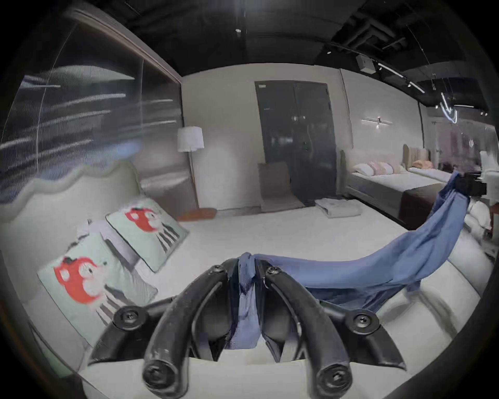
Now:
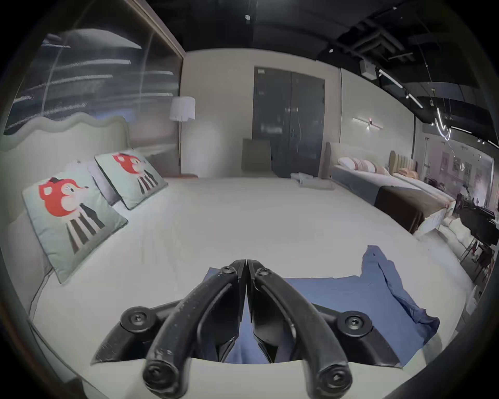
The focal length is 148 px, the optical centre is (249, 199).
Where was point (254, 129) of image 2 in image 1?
[266, 148]
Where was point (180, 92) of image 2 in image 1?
[184, 117]
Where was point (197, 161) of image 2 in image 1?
[214, 190]
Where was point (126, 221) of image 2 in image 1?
[156, 291]
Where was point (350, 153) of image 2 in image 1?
[365, 157]
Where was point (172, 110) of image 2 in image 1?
[179, 141]
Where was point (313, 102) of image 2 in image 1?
[320, 110]
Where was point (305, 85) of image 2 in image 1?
[309, 94]
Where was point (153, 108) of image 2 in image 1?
[159, 143]
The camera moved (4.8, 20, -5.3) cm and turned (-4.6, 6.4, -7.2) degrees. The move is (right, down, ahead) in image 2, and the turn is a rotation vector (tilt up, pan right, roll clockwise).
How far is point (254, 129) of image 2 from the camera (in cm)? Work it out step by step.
In image 1: (266, 148)
Lens distortion: too large to triangulate
Estimated depth ~ 249.6 cm
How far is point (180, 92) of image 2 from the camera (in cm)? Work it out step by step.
In image 1: (184, 117)
Lens distortion: too large to triangulate
Estimated depth ~ 206.9 cm
